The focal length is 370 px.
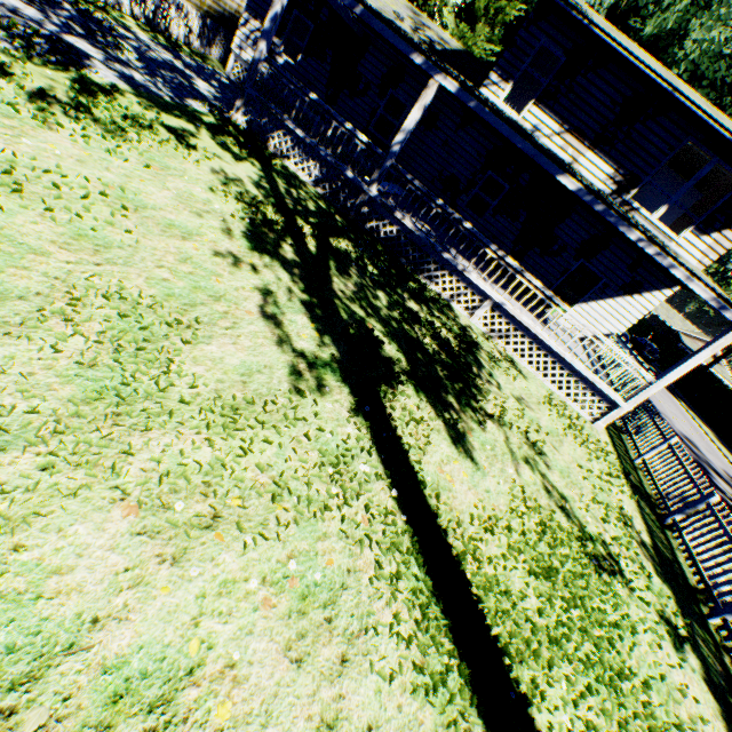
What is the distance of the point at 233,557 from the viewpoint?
2941 millimetres

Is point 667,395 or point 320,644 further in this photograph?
point 667,395

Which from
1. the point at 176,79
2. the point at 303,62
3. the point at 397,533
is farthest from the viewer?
the point at 303,62

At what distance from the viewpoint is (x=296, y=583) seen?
3072mm

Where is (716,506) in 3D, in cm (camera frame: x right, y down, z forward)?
(786, 314, 820)

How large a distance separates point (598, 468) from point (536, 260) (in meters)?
8.92

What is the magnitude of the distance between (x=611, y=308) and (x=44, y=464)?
17.0 metres

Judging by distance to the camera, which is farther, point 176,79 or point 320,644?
point 176,79

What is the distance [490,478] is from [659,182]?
59.4 ft

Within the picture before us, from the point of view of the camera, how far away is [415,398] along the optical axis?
630cm

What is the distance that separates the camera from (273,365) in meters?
4.80

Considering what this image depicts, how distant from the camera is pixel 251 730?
231 centimetres

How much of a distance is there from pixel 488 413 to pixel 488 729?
204 inches

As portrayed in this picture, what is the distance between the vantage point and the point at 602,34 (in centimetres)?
1080

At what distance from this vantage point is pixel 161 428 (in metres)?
3.34

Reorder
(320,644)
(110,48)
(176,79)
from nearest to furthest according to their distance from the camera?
(320,644) → (110,48) → (176,79)

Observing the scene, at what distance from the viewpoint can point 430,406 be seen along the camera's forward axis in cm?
640

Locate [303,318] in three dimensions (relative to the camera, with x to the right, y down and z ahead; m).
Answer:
(-1.02, -0.78, 6.02)

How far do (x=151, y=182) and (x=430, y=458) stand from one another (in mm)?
6477

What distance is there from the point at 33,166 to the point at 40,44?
5.46m

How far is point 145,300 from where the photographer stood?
14.1 ft

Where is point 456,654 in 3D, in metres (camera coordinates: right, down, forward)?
(0.86, 2.73, 3.46)

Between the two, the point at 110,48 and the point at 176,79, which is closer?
the point at 110,48
